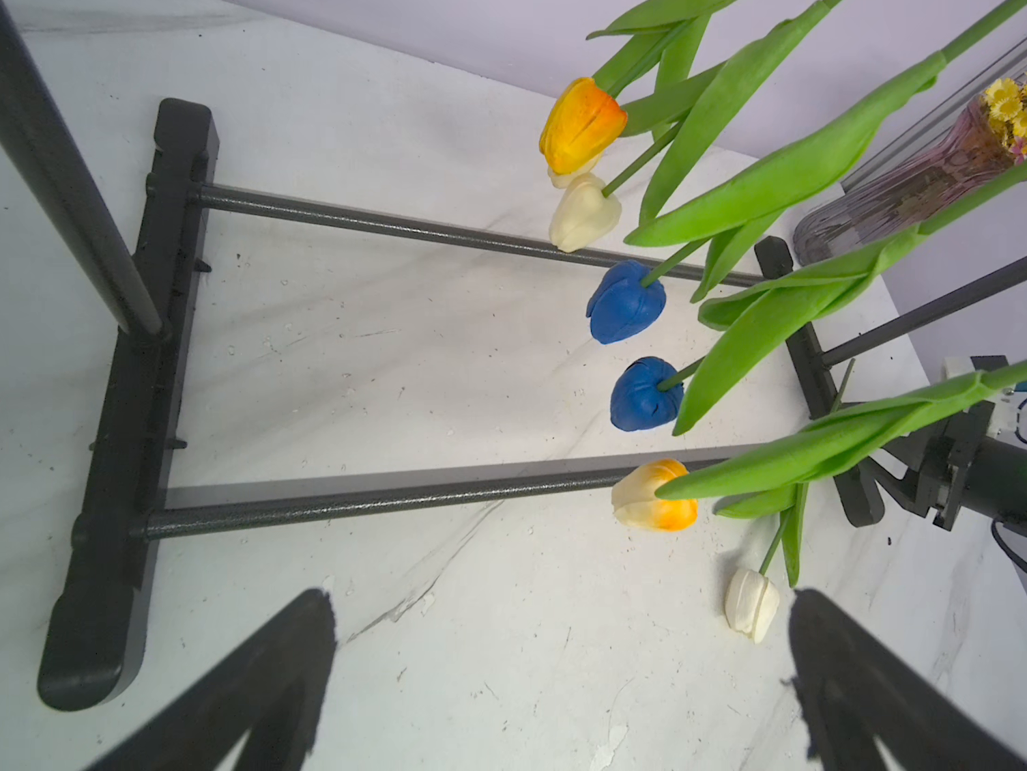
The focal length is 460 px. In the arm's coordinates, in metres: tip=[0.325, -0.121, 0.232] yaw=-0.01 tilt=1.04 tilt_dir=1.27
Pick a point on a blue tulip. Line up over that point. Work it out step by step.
Blue tulip: pixel (633, 311)
Where the gripper would land: (401, 621)
Error right in the picture ≈ 0.073 m
Error up in the picture ≈ 0.135 m
Picture right, in the arm's axes = (cos(yaw), sin(yaw)) = (cos(-0.01), sin(-0.01)) = (1.000, -0.010)
Picture up, in the arm's axes = (-sin(yaw), cos(yaw)) = (0.010, 1.000)
Move = error right × picture right + error up × picture up = 0.073 × (1.000, -0.010) + 0.135 × (0.010, 1.000) = (0.074, 0.134) m
New position = tip + move = (0.325, -0.121) + (0.074, 0.134) = (0.399, 0.013) m
Length of the move = √(0.074² + 0.134²) = 0.153 m
Already lined up (within 0.02 m)? 0.153 ≥ 0.02, so no
